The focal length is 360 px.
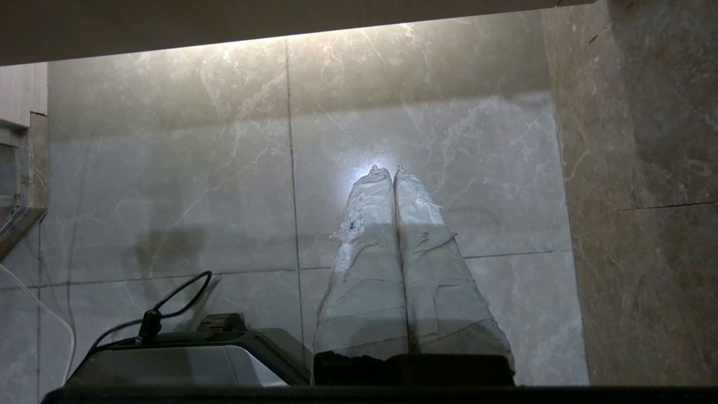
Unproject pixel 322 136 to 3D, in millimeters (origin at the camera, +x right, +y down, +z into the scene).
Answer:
(-84, -149, 802)

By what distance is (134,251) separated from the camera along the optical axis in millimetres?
810

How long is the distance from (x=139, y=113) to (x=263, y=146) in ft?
1.01

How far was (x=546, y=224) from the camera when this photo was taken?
0.75 metres

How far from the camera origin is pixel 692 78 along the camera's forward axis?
442mm

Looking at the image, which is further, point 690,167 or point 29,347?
point 29,347

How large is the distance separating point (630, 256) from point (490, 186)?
0.907ft

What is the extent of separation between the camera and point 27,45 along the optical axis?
57.4 cm

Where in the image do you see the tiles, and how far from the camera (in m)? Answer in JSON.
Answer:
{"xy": [168, 185], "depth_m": 0.817}

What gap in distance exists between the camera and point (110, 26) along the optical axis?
0.55 metres

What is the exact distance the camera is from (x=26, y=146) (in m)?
0.81

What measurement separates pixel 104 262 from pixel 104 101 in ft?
1.24

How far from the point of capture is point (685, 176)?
1.541ft

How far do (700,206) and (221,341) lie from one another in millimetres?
674

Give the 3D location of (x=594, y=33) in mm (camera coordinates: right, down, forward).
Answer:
(401, -290, 612)

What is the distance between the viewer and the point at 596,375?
0.69 m

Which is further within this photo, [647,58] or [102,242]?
[102,242]

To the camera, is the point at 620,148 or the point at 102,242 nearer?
the point at 620,148
